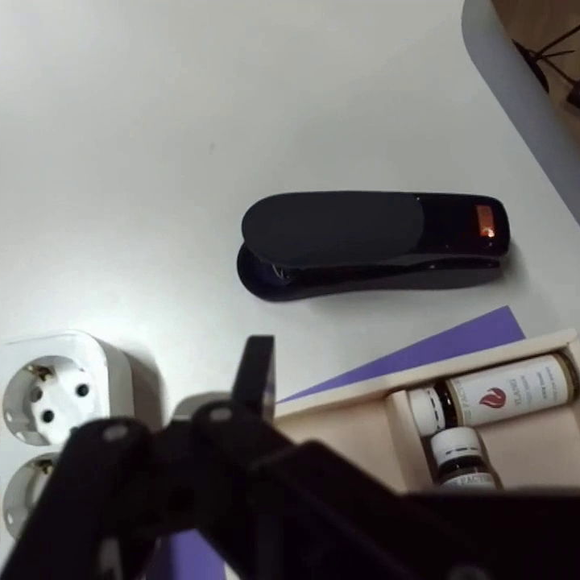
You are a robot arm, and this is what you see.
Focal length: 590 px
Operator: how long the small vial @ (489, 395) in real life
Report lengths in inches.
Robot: 3.0 inches.
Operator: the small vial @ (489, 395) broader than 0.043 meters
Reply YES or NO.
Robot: NO.
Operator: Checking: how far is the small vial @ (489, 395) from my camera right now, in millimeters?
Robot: 271 millimeters.
